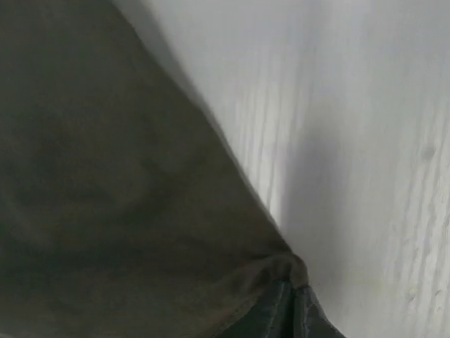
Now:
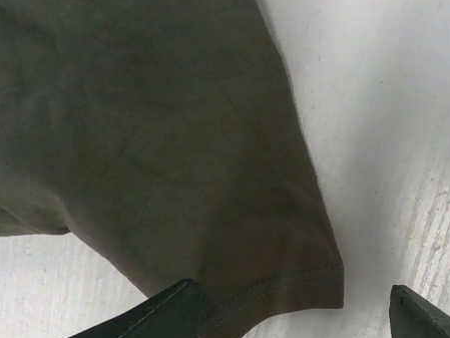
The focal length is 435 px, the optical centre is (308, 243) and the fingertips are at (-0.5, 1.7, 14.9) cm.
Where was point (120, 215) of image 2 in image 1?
[65, 319]
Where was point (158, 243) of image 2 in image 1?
[119, 331]
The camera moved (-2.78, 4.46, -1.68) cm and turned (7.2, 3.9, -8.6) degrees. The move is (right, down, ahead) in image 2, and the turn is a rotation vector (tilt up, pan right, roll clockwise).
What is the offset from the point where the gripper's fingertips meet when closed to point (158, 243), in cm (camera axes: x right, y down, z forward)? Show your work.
Match in image 1: (119, 331)
Lens distortion: small
Without the rotation = (119, 331) rotated by (-7.2, -3.9, 8.6) degrees = (60, 360)
Parallax in y = 360 − 243 = 117 px
Pixels from centre = 360 − 243 = 117 px
Depth = (focal length × move down − pixels from centre × move ahead) / parallax = (435 × 4.46 − 117 × (-1.68)) / 117 = (1940.1 − (-196.56)) / 117 = 2136.66 / 117 = 18.3 cm
Right of the camera = (x − centre x) × depth / focal length = (158 − 308) × 18.3 / 435 = -6.3 cm
Down from the camera = (y − centre y) × depth / focal length = (243 − 243) × 18.3 / 435 = 0.0 cm
Offset = (right, down, depth) − fingertips = (-6.3, 0.0, 18.3) − (-0.5, 1.7, 14.9) = (-5.8, -1.7, 3.4) cm
Between the fingers? no
